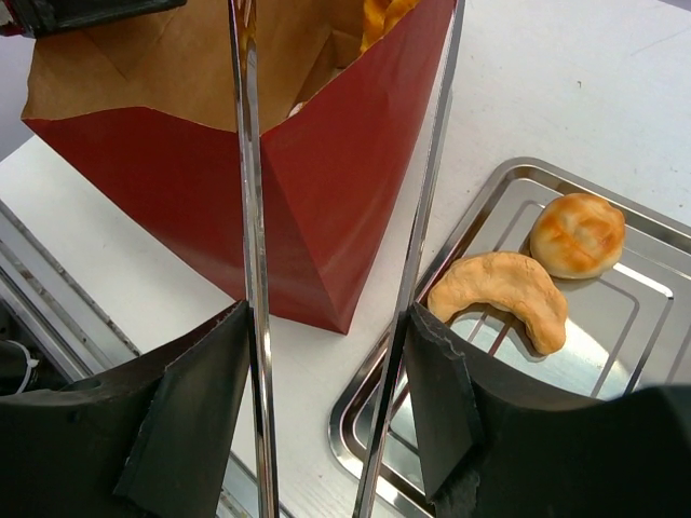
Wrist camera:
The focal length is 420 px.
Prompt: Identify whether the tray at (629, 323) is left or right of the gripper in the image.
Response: right

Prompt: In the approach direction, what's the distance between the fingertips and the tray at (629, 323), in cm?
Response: 11.3 cm forward.

